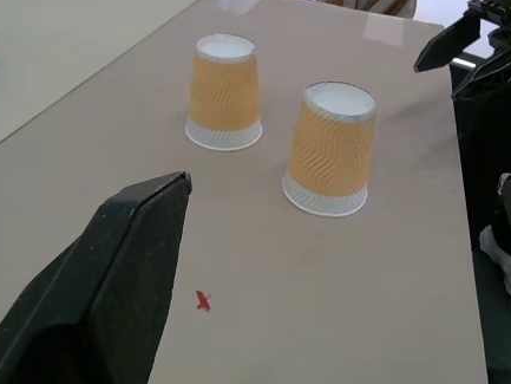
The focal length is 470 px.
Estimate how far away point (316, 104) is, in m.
0.326
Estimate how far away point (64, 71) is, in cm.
48.8
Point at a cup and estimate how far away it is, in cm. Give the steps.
Position in the image: (325, 182)
Endpoints: (322, 215), (336, 83)
Apparent span = √((336 − 322)² + (215 − 83)²) = 133 px
Physical span ≈ 10.0 cm
Distance from the camera = focal length × physical span ÷ apparent span = 470 × 10.0 ÷ 133 = 35.3 cm
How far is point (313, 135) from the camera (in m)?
0.331
